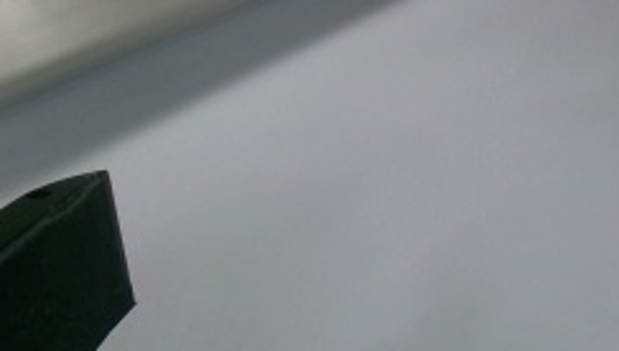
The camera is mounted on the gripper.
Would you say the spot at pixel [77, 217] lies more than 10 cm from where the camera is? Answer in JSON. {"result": false}
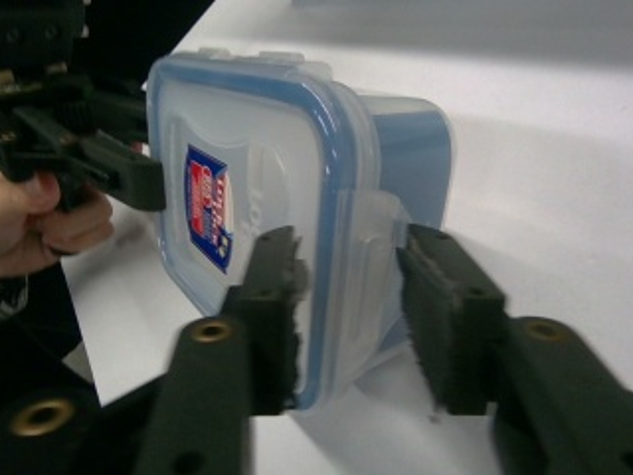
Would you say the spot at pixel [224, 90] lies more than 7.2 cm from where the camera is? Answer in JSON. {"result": true}
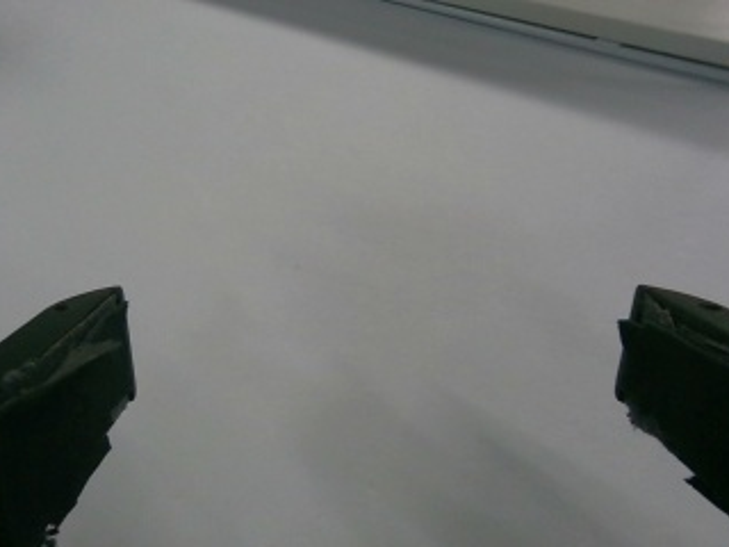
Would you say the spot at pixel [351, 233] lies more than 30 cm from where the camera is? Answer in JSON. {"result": false}
